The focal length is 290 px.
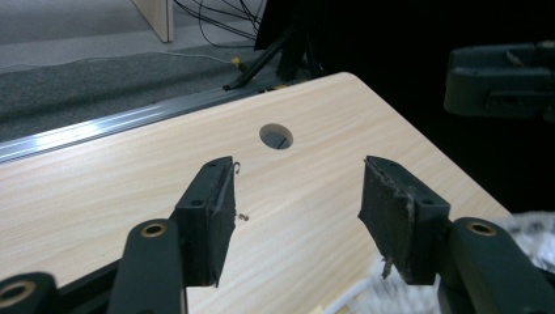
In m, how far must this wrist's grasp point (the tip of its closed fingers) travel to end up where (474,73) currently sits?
0.107

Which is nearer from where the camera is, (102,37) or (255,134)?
(255,134)

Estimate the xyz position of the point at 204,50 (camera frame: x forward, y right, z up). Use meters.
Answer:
(1.518, -0.390, 0.572)

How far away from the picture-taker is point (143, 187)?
0.305 meters

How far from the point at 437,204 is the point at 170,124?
35.1 cm

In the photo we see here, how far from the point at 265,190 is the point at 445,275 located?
281 mm

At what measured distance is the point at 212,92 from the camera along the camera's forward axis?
1326 millimetres

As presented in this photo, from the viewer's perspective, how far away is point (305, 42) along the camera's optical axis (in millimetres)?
1342

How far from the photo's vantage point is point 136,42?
1418 millimetres

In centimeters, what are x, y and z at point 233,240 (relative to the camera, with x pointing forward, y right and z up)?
(29.5, -4.6, -8.6)

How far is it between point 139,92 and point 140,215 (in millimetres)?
1097

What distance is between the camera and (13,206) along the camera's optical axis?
0.262 metres

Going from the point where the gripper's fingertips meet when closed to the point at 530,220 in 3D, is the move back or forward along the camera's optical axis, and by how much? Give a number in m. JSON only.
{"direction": "forward", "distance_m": 0.039}

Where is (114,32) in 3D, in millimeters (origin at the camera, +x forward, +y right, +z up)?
(1419, -821, 630)

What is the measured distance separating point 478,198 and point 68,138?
1198 mm

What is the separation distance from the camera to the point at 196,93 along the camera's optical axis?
51.00 inches

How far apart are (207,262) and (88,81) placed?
1.394m

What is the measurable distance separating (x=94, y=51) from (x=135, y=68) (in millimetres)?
201

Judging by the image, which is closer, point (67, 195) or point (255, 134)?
point (67, 195)

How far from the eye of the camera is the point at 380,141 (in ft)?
1.486

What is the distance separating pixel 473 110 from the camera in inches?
5.86

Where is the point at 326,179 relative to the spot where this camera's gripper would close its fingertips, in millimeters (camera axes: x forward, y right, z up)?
(264, 55, -23)

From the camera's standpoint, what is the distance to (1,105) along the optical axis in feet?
3.311

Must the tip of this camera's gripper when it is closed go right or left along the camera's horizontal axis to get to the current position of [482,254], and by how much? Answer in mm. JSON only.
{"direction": "right", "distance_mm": 31}

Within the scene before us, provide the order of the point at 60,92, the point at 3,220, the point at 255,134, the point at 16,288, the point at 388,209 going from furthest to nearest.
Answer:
the point at 60,92, the point at 255,134, the point at 3,220, the point at 388,209, the point at 16,288

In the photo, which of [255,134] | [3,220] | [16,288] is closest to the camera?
[16,288]
